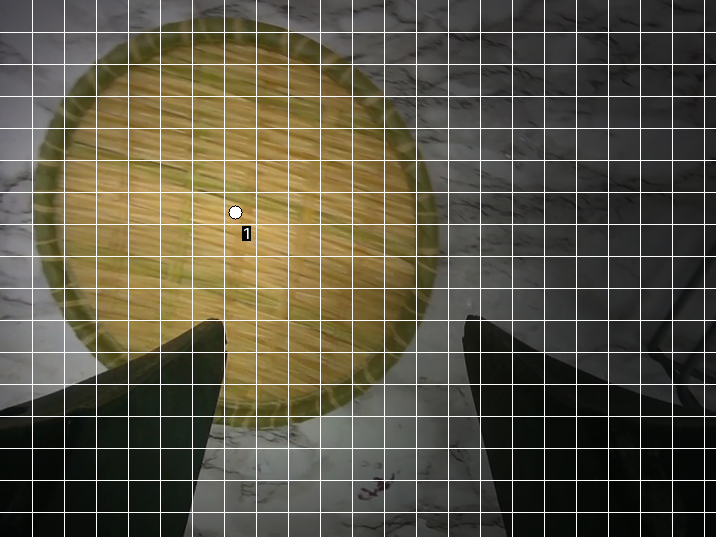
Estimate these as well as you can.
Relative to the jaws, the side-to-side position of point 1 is 50 mm left.
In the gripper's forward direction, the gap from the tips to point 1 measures 68 mm.
